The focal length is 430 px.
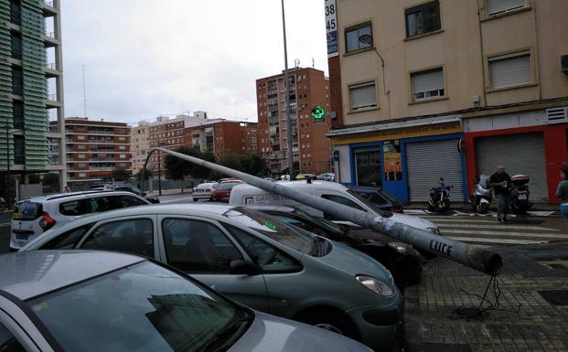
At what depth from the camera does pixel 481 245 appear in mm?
9461

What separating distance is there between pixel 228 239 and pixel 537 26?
17977 millimetres

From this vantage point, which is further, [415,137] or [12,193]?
[12,193]

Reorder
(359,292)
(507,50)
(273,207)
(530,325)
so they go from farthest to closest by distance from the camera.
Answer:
(507,50), (273,207), (530,325), (359,292)

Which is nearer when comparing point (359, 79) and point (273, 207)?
point (273, 207)

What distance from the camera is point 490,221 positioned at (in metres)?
12.8

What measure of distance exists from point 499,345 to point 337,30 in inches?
814

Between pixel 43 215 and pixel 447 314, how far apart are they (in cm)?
800

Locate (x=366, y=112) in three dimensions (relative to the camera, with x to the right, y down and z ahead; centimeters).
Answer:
(414, -322, 2161)

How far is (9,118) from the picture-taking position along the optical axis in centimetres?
3903

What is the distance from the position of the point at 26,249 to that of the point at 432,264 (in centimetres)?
635

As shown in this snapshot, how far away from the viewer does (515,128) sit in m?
17.2

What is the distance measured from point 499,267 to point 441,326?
104cm

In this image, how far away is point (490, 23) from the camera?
17.9 m

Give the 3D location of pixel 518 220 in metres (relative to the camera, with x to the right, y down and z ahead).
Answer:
(6.95, 1.33, 12.74)

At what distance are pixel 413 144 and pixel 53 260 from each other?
1905 cm

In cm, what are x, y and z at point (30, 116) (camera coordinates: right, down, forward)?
(-2449, -575, 4150)

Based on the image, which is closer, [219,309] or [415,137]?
[219,309]

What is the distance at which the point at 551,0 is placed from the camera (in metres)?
16.7

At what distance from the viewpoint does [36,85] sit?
4231 cm

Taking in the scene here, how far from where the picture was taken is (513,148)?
688 inches

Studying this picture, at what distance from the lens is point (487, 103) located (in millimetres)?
18078

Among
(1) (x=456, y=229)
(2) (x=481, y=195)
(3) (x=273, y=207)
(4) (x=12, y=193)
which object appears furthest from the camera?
(4) (x=12, y=193)
